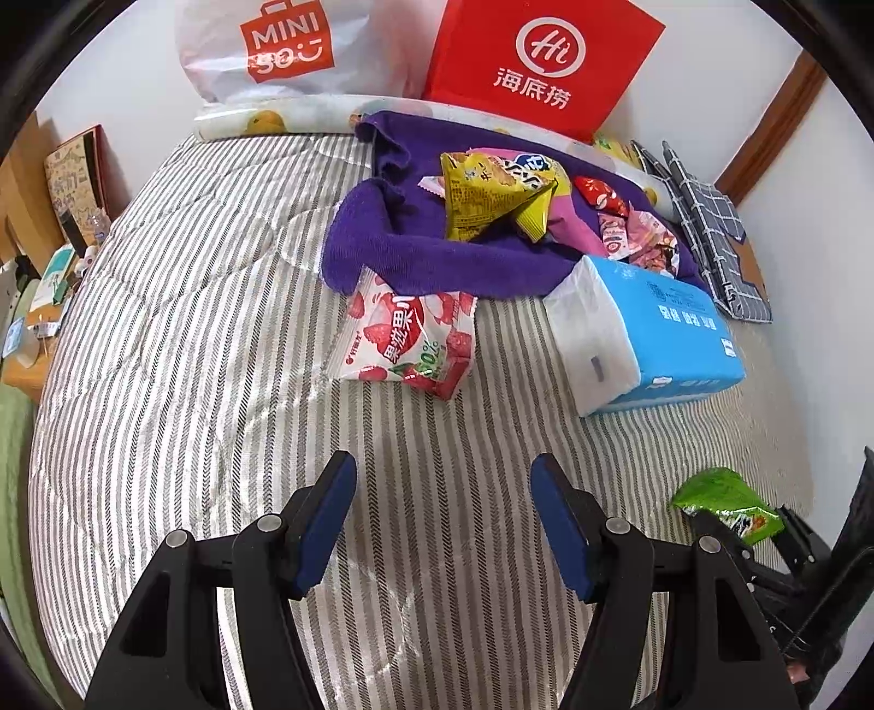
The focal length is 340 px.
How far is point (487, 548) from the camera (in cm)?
14.3
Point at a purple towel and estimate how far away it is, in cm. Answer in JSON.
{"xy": [394, 246], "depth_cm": 16.9}
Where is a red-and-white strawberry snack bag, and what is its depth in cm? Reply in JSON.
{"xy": [407, 343], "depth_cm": 16.1}
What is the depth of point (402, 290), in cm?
18.4
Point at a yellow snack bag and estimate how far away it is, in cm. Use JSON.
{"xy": [491, 194], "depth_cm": 18.4}
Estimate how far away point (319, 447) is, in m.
0.146
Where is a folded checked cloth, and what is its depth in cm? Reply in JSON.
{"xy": [710, 230], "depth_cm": 32.5}
